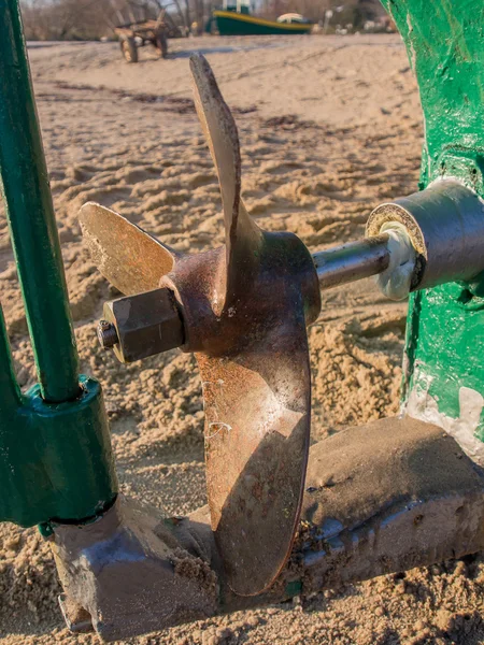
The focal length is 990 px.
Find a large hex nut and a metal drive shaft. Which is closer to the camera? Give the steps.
Large hex nut: pixel (144, 324), depth ≈ 79.0 cm
Metal drive shaft: pixel (352, 261), depth ≈ 89.5 cm
Depths: 79.0 < 89.5
Closer: large hex nut
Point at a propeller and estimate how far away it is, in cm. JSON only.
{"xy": [236, 352], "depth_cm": 83.9}
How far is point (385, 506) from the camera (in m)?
0.96
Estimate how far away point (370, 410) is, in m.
1.31
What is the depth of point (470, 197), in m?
0.92
